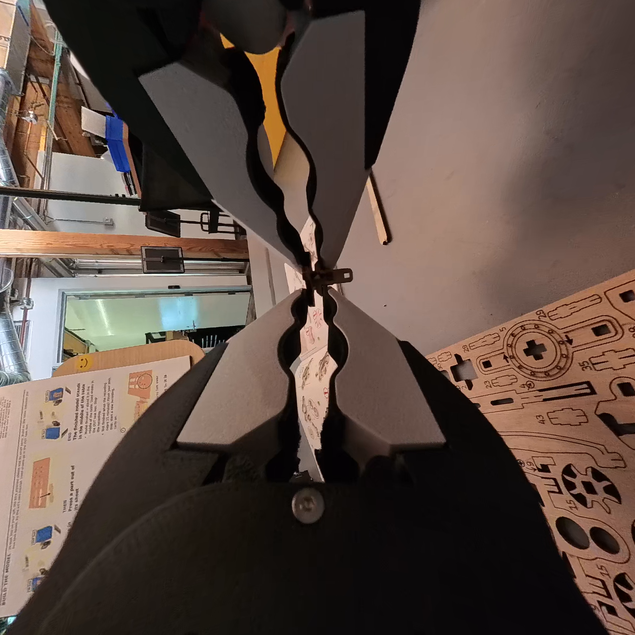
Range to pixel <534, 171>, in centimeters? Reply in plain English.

Measured from the camera, pixel <534, 171> is 11.3 centimeters away.

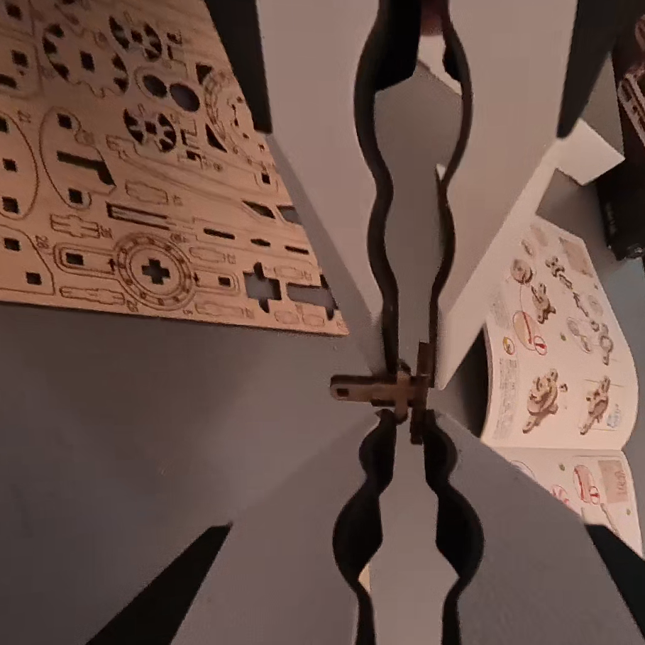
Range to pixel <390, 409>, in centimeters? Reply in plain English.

Measured from the camera, pixel <390, 409> is 14.2 centimeters away.

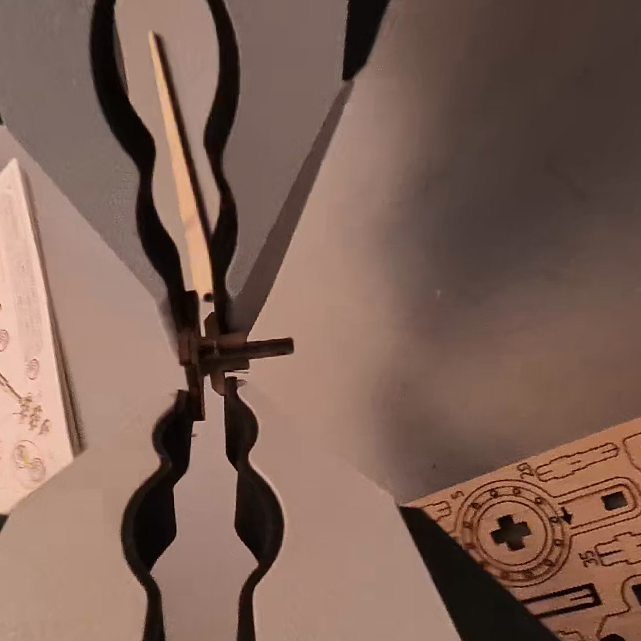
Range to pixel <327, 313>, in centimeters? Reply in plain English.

Measured from the camera, pixel <327, 313> is 19.1 centimeters away.

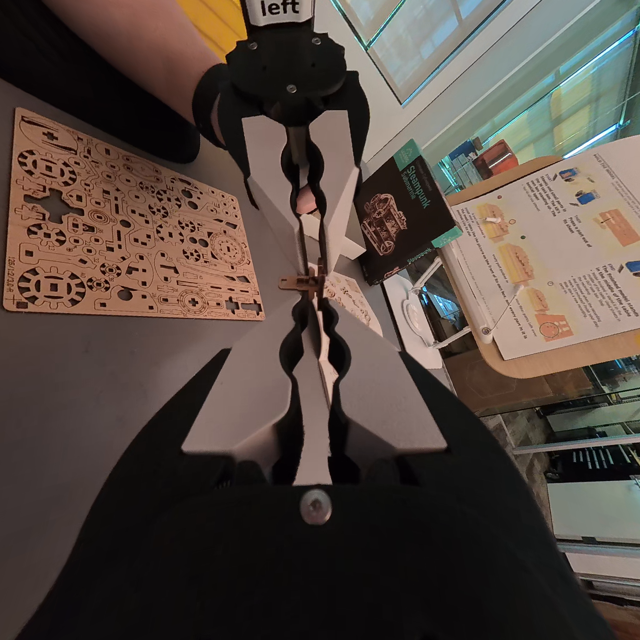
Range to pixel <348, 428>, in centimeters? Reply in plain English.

Measured from the camera, pixel <348, 428> is 7.0 centimeters away.

